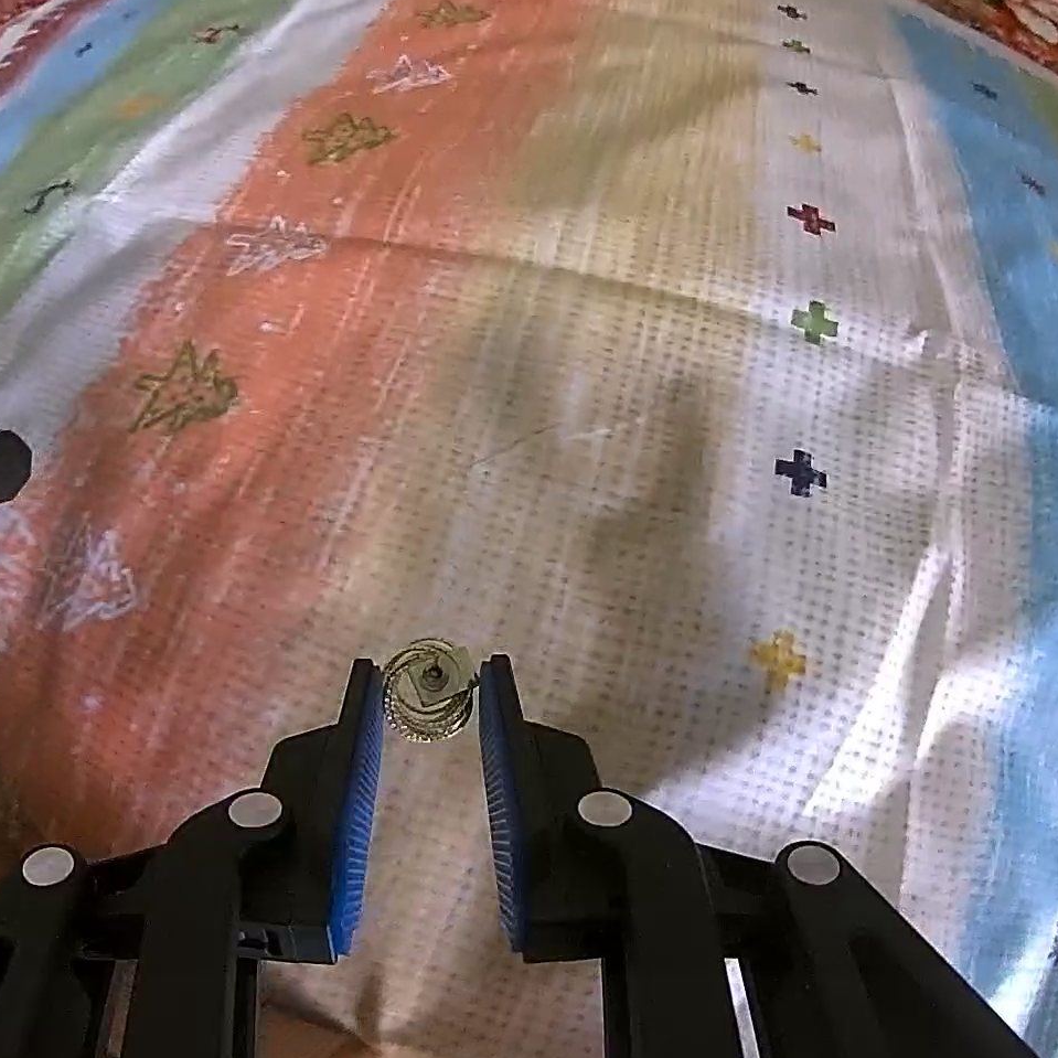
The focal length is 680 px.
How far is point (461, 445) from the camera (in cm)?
19.0
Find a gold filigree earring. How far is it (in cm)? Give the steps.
Pixel: (431, 692)
Edge pixels: (430, 639), (430, 741)
Apparent size = 741 − 639 = 102 px
Physical size ≈ 1.9 cm
Depth = focal length × physical size ÷ apparent size = 680 × 1.9 ÷ 102 = 12.7 cm
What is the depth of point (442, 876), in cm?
14.3
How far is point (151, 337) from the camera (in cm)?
22.0
